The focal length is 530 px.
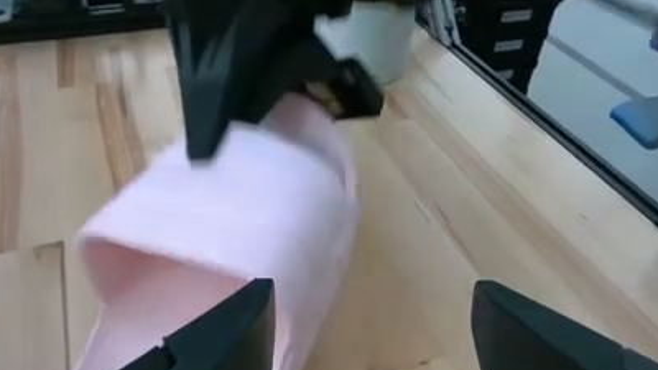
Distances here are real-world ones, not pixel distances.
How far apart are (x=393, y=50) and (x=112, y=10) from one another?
0.271 m

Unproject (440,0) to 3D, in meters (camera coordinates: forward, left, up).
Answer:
(0.541, -0.111, 0.184)

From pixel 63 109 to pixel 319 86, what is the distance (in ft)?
0.783

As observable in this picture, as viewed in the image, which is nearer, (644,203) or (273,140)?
(273,140)

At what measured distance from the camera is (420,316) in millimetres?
286

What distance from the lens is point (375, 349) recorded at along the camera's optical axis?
0.268 metres

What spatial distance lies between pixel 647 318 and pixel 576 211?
8.8 centimetres

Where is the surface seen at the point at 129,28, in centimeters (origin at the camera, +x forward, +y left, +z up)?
(52.3, 19.4, 15.2)

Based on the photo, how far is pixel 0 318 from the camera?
0.870 ft

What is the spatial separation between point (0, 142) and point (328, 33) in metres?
0.262

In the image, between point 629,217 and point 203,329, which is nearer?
point 203,329

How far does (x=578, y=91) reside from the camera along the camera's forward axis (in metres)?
1.785

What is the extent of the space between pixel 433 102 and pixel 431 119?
0.089ft

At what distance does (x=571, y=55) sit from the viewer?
1896 mm

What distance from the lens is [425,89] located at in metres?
0.476

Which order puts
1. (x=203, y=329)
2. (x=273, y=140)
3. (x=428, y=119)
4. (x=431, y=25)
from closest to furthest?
(x=203, y=329) < (x=273, y=140) < (x=428, y=119) < (x=431, y=25)

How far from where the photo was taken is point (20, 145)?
1.232 feet

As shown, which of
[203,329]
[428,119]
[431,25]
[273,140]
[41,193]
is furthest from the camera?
[431,25]

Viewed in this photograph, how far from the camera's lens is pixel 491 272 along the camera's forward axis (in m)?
0.314

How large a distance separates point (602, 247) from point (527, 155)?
9.9 centimetres

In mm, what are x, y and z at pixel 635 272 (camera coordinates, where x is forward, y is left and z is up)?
(322, -187, -53)

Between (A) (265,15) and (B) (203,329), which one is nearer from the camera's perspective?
(B) (203,329)

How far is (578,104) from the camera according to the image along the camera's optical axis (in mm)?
1766
